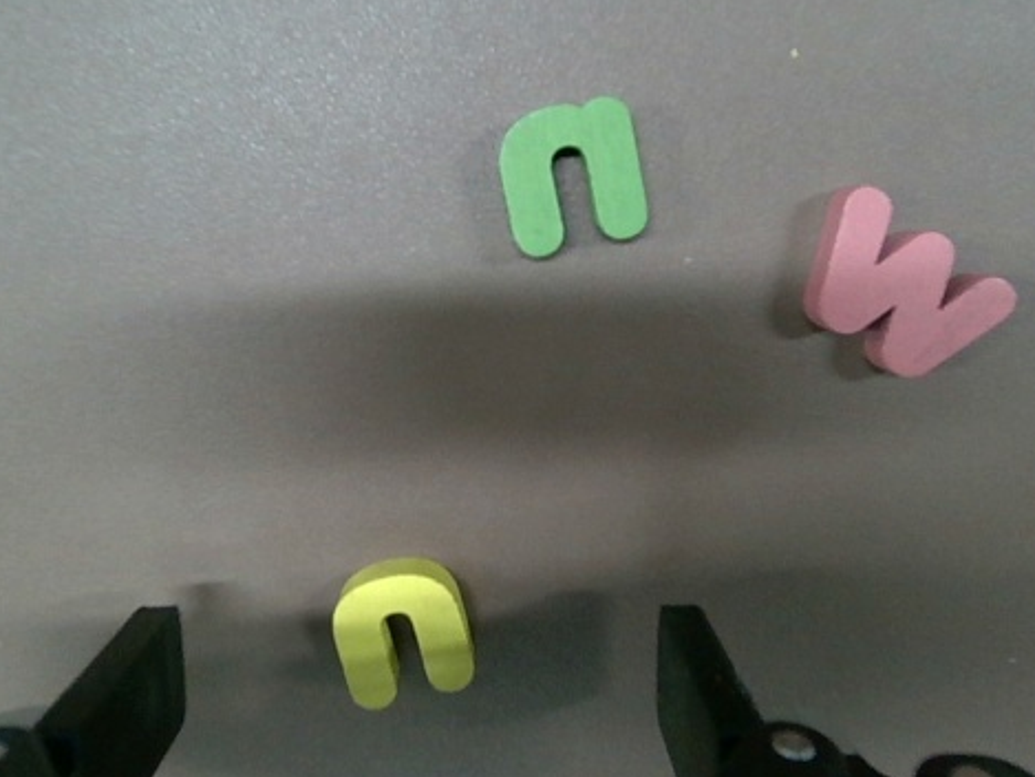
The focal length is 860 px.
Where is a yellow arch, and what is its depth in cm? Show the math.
Pixel: (411, 588)
Edges: (336, 645), (464, 615)
Size in the image = √((464 - 336)² + (645 - 615)²) = 131 px
Physical size ≈ 2.4 cm
Depth = focal length × physical size / size in the image = 860 × 2.4 / 131 = 15.8 cm
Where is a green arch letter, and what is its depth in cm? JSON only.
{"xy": [596, 129], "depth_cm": 14.3}
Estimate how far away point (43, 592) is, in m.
0.159
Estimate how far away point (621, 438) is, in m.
0.157
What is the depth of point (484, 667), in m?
0.162
